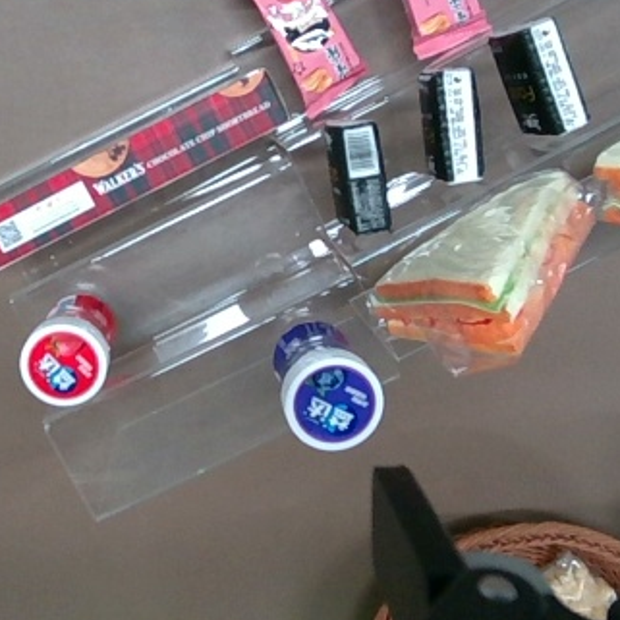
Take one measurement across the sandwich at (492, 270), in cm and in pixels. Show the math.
Actual size ≈ 8.1 cm
Edge pixels: (456, 221), (535, 329)
Size in the image = √((535 − 456)² + (329 − 221)²) = 134 px
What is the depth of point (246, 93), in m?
0.507
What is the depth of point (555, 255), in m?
0.432
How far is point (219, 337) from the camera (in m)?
0.616
